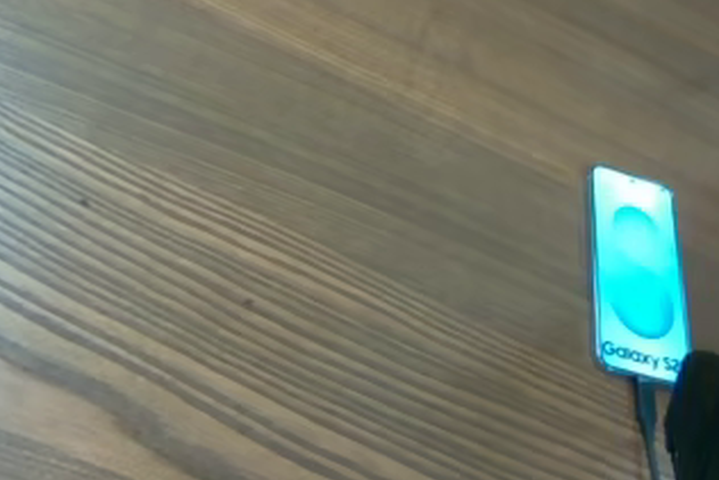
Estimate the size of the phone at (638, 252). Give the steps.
True size ≈ 13.8 cm
Endpoints: (635, 179), (644, 376)
Apparent size = √((644 − 635)² + (376 − 179)²) = 197 px
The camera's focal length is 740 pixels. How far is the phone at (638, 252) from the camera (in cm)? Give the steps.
Distance = focal length × true size ÷ apparent size = 740 × 13.8 ÷ 197 = 51.8 cm
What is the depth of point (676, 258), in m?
0.510
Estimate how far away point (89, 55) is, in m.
0.439
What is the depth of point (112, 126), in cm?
42.3
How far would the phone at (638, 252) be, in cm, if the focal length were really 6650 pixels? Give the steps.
Distance = focal length × true size ÷ apparent size = 6650 × 13.8 ÷ 197 = 465.8 cm
